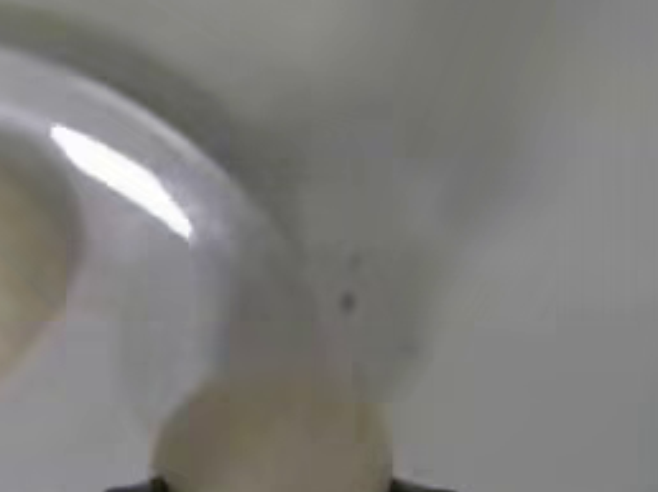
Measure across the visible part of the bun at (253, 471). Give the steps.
Actual span ≈ 6.7 cm
Edges: (154, 471), (391, 471)
Apparent span = 391 - 154 = 237 px
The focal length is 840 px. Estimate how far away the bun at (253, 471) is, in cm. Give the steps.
Depth = focal length × actual span / apparent span = 840 × 6.7 / 237 = 23.7 cm
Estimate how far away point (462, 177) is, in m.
0.335
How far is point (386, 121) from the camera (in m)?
0.328
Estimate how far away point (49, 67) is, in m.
0.274
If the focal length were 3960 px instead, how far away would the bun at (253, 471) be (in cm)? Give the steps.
Depth = focal length × actual span / apparent span = 3960 × 6.7 / 237 = 111.9 cm
